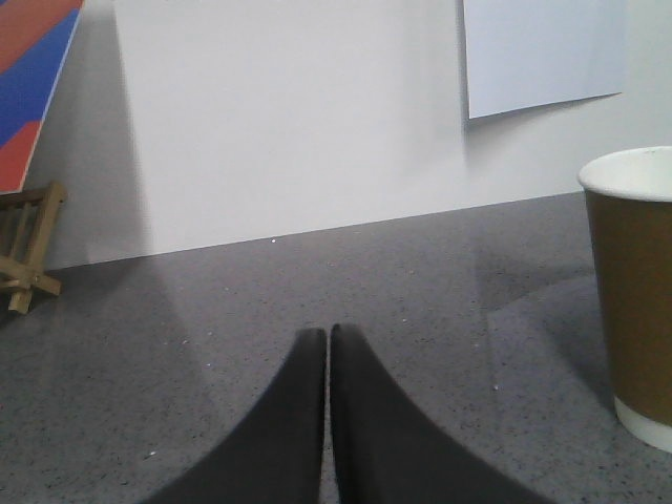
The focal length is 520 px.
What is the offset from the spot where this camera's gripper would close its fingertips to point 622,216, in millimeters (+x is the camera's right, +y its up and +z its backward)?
(127, 36, -106)

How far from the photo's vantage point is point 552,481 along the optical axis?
241 millimetres

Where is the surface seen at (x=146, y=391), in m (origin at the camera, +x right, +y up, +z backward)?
(-0.131, -0.116, -0.372)

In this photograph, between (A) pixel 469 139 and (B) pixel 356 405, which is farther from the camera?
(A) pixel 469 139

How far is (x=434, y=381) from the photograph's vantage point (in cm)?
32.6

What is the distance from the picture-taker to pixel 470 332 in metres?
0.375

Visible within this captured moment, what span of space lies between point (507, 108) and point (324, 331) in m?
0.344

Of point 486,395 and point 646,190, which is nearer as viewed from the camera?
point 646,190

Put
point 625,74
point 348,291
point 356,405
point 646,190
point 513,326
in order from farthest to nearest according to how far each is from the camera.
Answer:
1. point 625,74
2. point 348,291
3. point 513,326
4. point 646,190
5. point 356,405

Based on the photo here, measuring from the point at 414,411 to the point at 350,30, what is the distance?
1.934 ft

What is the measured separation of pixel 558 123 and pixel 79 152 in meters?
0.598

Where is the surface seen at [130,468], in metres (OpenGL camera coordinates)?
(-0.113, -0.136, -0.296)

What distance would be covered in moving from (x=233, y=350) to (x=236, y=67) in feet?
1.200

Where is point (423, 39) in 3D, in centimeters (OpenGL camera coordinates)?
(11.1, 22.4, -60.8)

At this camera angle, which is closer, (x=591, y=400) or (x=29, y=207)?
(x=591, y=400)

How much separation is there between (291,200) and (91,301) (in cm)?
26.3

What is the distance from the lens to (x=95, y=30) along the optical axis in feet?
2.021

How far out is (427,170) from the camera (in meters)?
0.653

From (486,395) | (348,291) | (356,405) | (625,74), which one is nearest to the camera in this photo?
(356,405)

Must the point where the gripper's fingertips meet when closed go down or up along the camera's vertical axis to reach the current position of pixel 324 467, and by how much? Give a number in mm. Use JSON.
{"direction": "down", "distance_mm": 94}

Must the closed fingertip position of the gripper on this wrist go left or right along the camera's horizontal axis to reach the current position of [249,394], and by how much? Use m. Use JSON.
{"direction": "left", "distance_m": 0.053}

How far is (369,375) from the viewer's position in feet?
0.301

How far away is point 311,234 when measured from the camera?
0.664 m

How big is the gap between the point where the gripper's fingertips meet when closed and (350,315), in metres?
0.313

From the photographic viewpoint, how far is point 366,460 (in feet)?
0.222

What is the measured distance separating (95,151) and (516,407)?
0.582 metres

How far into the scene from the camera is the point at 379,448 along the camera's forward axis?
70mm
